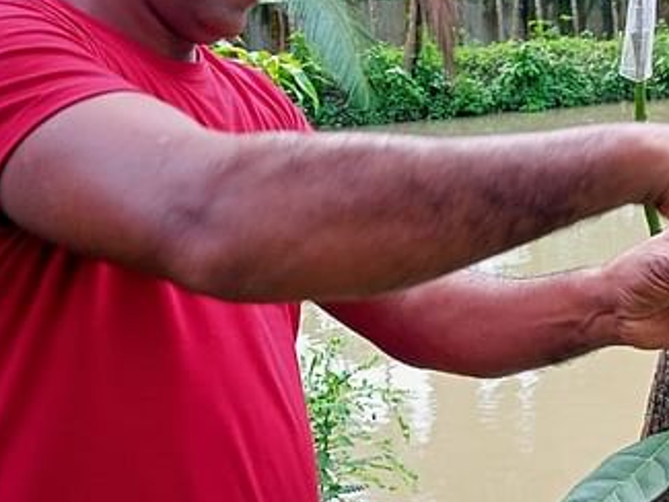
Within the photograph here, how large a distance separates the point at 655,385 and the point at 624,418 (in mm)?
3682

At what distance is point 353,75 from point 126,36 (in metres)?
11.8

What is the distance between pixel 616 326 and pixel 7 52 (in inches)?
28.5

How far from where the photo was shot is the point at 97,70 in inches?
36.6

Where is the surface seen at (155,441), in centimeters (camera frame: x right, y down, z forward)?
(-15, 15, 105)

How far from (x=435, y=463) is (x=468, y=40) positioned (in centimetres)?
1429

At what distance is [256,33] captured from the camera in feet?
54.6

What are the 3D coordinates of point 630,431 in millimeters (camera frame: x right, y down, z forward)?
(1194, 723, 5039)

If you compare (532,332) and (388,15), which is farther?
(388,15)

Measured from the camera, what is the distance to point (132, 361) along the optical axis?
40.3 inches

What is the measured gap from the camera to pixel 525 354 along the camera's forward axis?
4.51 feet

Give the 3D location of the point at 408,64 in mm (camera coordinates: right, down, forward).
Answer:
(914, -2295, 15272)

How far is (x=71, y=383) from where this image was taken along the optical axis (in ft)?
3.33

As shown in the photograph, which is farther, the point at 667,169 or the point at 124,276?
the point at 124,276

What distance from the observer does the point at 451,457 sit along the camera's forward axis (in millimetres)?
4885

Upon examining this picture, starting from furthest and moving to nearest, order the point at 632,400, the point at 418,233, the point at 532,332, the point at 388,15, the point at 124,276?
the point at 388,15 → the point at 632,400 → the point at 532,332 → the point at 124,276 → the point at 418,233

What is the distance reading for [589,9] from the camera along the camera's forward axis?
67.1ft

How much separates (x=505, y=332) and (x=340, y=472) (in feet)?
6.34

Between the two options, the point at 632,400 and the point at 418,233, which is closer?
the point at 418,233

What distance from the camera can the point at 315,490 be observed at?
1.27 metres

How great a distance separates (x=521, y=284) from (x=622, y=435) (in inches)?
149

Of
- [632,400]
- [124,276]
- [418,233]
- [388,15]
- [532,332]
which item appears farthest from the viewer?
[388,15]

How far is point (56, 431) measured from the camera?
1023 mm
